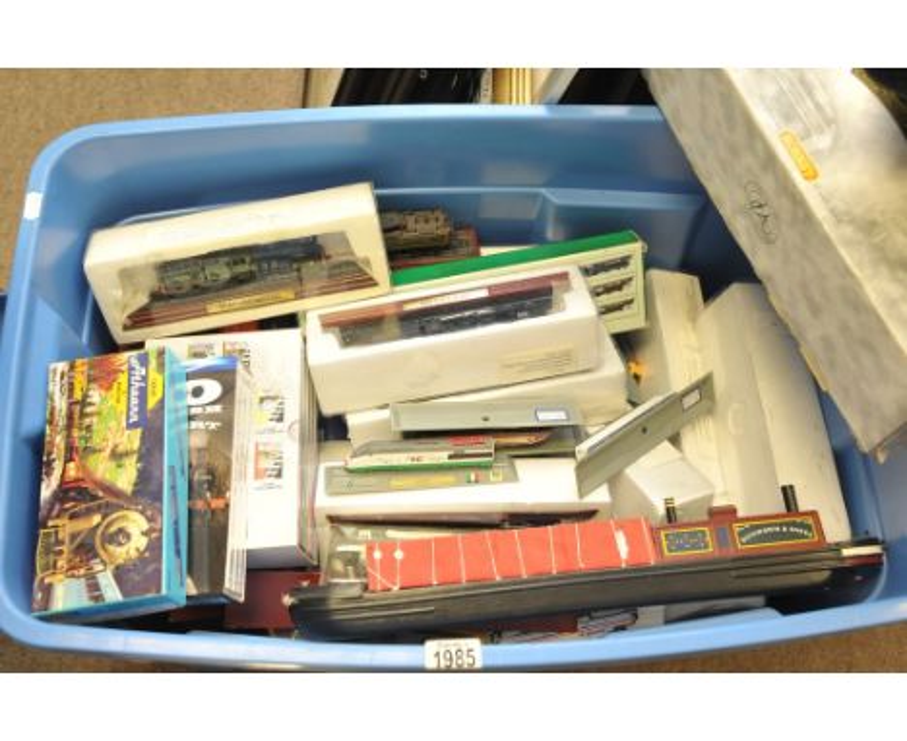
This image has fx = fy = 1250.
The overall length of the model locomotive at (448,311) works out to 15 cm.
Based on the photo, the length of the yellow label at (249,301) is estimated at 6 cm.
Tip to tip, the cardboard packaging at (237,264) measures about 18 cm.
